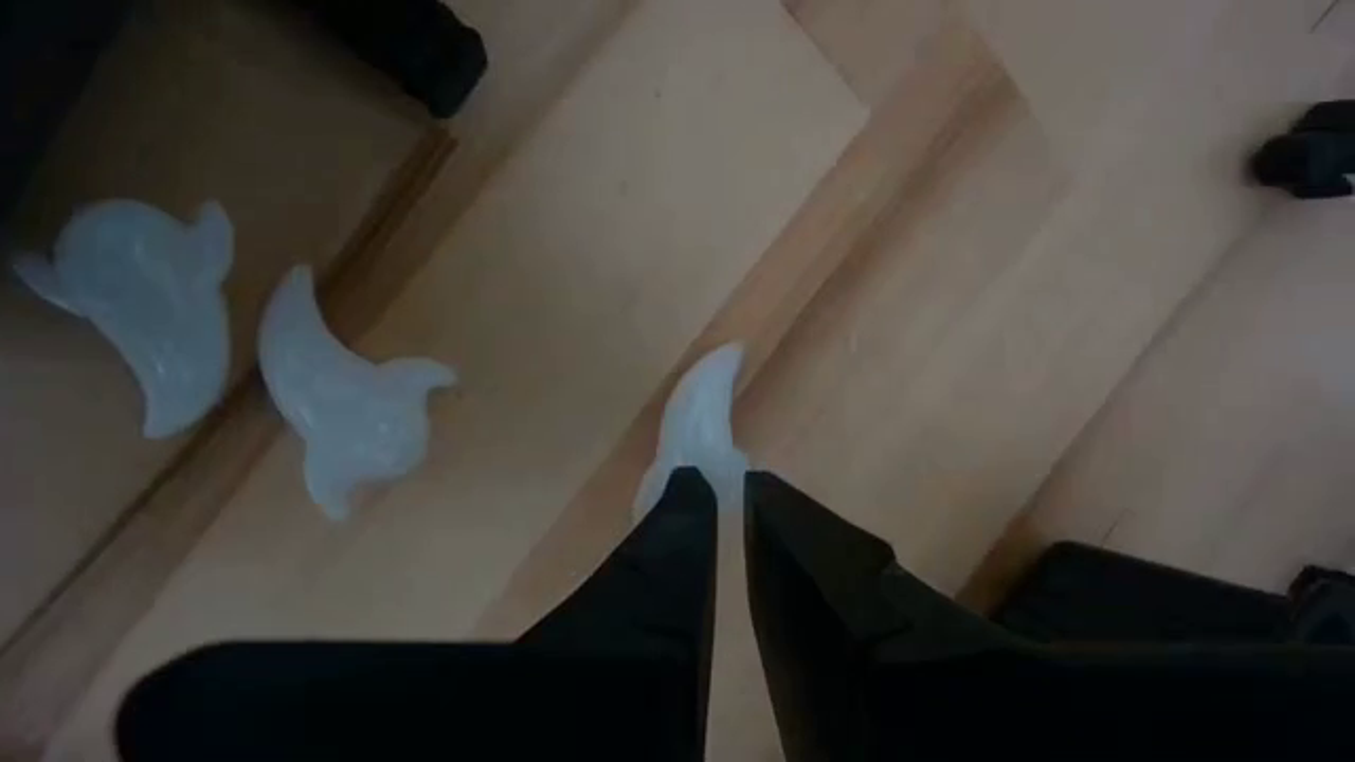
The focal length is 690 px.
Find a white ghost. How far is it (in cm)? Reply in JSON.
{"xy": [134, 271], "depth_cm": 8.5}
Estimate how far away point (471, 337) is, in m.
0.108
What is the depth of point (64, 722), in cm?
10.2
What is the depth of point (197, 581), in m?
0.103
